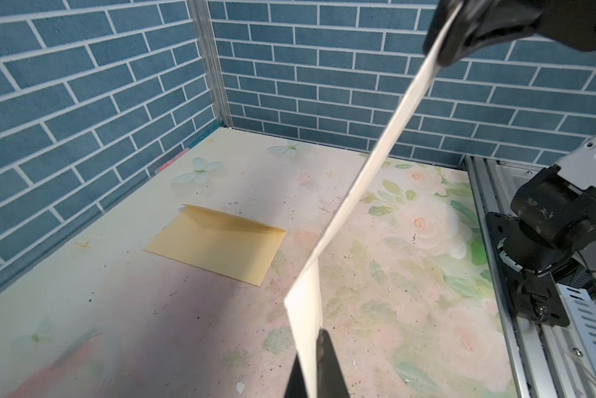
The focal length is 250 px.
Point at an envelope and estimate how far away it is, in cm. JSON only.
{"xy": [215, 243], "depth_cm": 44.1}
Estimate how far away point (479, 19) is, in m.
0.069
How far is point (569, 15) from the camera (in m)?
0.104
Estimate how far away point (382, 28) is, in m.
0.542
